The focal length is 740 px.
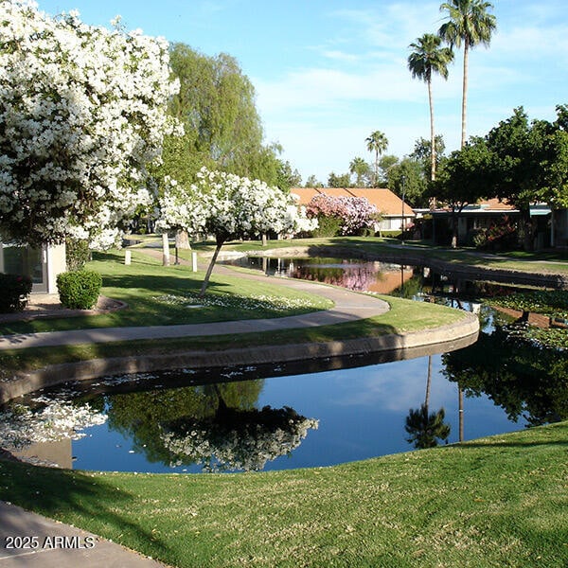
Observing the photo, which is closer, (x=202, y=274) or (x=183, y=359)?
(x=183, y=359)

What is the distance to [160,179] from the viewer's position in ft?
87.5

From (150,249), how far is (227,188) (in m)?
32.8

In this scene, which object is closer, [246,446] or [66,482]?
[66,482]

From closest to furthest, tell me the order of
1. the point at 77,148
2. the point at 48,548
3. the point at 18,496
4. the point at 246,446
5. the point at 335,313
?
the point at 48,548 < the point at 18,496 < the point at 77,148 < the point at 246,446 < the point at 335,313

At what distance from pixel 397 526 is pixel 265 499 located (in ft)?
5.37

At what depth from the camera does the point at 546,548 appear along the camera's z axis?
18.4 feet

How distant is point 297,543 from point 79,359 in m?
11.3

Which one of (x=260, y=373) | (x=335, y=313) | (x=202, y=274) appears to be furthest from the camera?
(x=202, y=274)

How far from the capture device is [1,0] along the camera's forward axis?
11.1 metres

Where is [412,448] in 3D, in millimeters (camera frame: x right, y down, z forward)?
(2208, 2827, 12812)

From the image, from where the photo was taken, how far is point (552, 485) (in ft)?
23.8

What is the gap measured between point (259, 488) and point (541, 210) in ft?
159

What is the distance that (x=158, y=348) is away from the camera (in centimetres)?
1736

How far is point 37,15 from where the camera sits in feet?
37.0

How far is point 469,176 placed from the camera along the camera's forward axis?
5491cm

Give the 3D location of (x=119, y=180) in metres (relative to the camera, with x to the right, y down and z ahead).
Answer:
(-2.67, -1.68, 12.09)

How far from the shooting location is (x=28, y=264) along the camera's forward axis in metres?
24.3

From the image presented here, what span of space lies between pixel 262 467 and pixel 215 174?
14302mm

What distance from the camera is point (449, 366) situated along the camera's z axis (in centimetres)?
1903

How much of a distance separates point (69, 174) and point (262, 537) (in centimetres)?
620

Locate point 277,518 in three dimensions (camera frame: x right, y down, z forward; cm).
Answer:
(-5, 209, 665)

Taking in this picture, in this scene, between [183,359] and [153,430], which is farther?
[183,359]
